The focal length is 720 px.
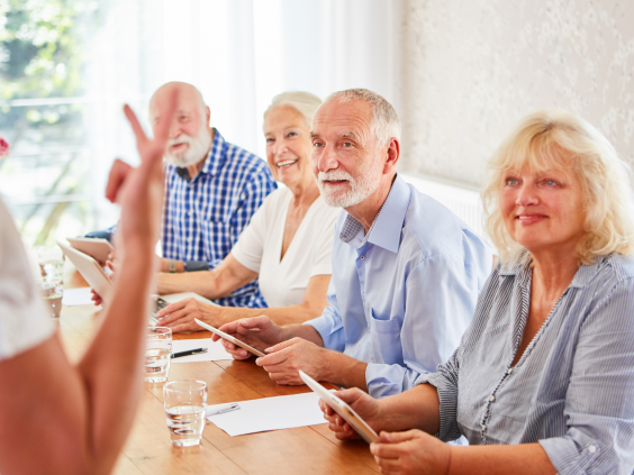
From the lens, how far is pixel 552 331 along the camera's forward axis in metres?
1.30

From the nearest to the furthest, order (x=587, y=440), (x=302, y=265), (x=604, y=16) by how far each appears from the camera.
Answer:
(x=587, y=440) < (x=302, y=265) < (x=604, y=16)

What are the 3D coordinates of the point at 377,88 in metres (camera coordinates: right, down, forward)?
(0.39, -0.96, 4.61)

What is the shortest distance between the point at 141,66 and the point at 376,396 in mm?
3476

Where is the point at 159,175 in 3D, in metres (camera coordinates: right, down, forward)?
(-0.14, -0.05, 0.62)

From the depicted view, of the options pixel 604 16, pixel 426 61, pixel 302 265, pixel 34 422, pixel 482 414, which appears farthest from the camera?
pixel 426 61

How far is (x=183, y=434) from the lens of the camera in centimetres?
129

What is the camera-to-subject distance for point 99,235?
3.18 m

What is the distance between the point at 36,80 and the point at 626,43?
3398 mm

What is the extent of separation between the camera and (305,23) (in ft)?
15.3

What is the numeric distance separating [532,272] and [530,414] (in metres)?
0.30

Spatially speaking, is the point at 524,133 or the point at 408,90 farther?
the point at 408,90

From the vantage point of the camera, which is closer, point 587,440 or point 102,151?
point 587,440

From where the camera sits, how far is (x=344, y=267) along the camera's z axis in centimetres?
204

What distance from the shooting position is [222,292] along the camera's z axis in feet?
9.13

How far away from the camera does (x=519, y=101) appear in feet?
11.9

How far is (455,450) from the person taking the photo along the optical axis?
1154 mm

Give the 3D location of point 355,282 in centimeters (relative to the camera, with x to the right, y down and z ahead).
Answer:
(11, 13, 200)

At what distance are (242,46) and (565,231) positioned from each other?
3.54 meters

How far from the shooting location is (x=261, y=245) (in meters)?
2.77

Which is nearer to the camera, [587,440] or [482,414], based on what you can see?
[587,440]

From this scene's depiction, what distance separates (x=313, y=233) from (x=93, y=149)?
103 inches

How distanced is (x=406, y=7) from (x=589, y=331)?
12.3 ft
